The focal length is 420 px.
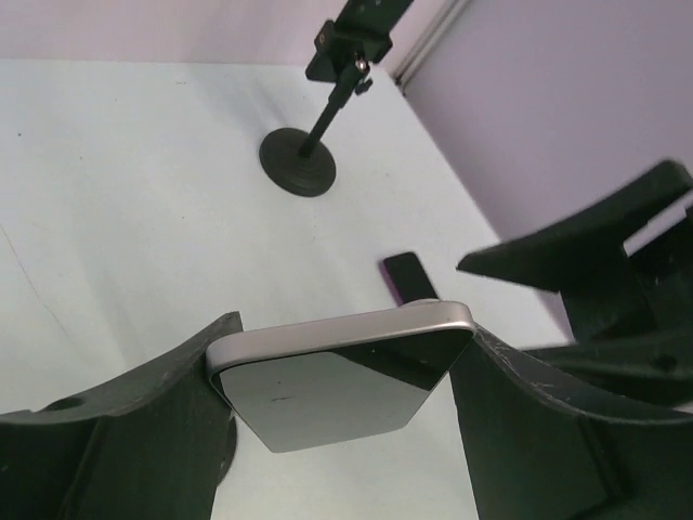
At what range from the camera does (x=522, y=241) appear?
0.25 m

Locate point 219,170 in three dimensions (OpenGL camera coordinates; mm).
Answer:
(-164, 116, -528)

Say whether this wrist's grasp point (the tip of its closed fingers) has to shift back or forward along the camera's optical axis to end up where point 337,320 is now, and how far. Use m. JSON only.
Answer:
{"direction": "back", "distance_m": 0.043}

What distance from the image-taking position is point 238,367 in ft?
0.34

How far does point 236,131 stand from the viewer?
57.2 centimetres

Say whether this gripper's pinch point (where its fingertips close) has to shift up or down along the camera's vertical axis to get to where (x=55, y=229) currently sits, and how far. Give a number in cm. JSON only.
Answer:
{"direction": "up", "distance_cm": 5.1}

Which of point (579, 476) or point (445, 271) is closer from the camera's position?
point (579, 476)

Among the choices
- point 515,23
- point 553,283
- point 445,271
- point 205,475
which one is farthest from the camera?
point 515,23

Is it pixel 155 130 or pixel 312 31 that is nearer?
pixel 155 130

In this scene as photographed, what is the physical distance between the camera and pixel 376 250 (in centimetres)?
59.9

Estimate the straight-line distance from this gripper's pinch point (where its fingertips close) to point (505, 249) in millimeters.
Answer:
138

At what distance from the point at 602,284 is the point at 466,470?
349 mm

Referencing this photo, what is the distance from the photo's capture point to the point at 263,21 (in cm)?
59.2

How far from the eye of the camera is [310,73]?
20.16 inches

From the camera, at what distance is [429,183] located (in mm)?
739

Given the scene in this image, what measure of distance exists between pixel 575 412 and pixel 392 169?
66.7 centimetres

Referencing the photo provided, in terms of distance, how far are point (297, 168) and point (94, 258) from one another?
272mm

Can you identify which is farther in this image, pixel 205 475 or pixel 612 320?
pixel 612 320

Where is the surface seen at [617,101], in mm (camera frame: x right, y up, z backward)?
(410, 248, -641)

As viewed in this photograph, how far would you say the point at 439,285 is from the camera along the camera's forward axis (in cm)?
62.9

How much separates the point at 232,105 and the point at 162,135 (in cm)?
12.1

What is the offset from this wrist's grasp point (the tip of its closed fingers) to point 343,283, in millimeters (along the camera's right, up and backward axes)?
(-6, -8, -395)

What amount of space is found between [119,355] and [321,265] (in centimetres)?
24.7

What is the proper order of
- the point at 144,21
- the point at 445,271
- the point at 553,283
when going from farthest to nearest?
1. the point at 445,271
2. the point at 144,21
3. the point at 553,283

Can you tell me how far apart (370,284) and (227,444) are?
0.874ft

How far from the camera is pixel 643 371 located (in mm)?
184

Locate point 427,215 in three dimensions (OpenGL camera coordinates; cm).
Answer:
(12.6, 7.9, -69.5)
